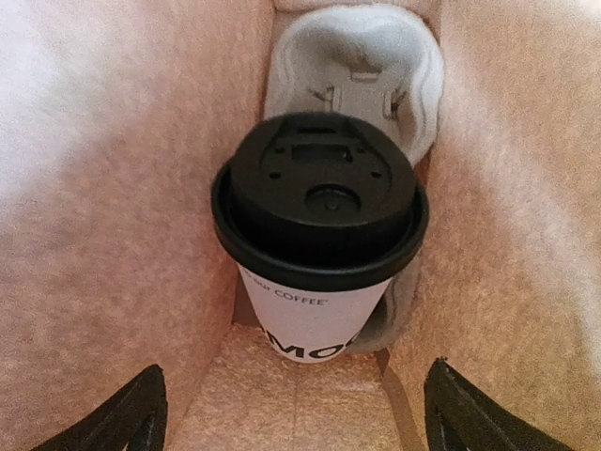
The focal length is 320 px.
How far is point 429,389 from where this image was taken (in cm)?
9.1

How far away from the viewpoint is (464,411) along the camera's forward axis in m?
0.067

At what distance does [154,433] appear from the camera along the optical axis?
0.080 metres

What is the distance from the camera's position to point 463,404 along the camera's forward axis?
0.068 meters

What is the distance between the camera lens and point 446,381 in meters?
0.080

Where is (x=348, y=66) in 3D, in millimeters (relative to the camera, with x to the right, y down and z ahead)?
(40, -111, 209)

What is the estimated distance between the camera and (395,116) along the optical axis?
8.41 inches

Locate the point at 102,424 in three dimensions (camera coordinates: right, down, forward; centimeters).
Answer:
(-4.5, 4.8, 5.8)

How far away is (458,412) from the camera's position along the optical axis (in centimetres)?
7.0

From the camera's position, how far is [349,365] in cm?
26.0

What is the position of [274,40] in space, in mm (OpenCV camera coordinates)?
(-13, -129, 205)

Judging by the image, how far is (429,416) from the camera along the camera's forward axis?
0.285 ft
